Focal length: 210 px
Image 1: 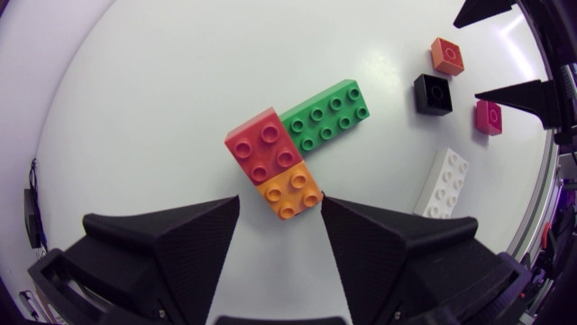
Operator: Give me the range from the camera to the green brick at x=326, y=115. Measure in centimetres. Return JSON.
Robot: {"result_cm": 14}
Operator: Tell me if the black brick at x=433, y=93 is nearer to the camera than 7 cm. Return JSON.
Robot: {"result": false}
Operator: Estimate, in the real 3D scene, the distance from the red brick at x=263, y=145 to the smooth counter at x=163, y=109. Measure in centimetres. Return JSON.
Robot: {"result_cm": 16}
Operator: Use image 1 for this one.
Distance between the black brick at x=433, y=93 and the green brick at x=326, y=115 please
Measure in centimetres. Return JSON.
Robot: {"result_cm": 10}
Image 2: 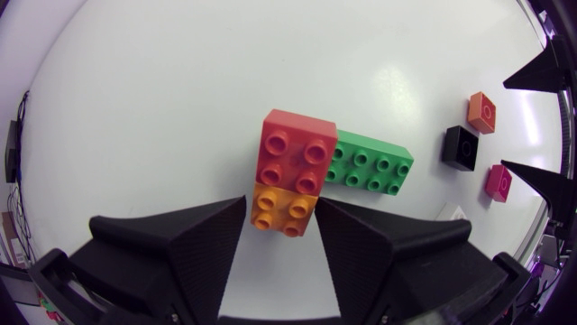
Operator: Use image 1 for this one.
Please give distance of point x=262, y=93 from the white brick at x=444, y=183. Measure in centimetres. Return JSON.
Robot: {"result_cm": 18}
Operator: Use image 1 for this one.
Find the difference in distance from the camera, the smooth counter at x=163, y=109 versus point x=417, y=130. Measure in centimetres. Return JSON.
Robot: {"result_cm": 4}
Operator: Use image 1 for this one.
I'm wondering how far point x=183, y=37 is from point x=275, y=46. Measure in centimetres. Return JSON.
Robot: {"result_cm": 12}
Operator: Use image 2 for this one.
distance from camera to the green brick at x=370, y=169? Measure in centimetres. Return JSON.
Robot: {"result_cm": 12}
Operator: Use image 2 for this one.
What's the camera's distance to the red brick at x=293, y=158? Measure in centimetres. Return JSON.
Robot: {"result_cm": 11}
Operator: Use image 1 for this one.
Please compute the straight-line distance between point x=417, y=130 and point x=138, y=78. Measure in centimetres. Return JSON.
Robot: {"result_cm": 32}
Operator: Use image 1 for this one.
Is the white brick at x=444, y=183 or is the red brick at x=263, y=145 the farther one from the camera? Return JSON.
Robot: {"result": "white brick"}
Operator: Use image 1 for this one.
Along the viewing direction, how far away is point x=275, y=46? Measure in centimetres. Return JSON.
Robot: {"result_cm": 19}
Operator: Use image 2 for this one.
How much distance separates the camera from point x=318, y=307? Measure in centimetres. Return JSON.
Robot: {"result_cm": 14}
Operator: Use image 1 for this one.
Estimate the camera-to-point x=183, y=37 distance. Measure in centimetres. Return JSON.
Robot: {"result_cm": 21}
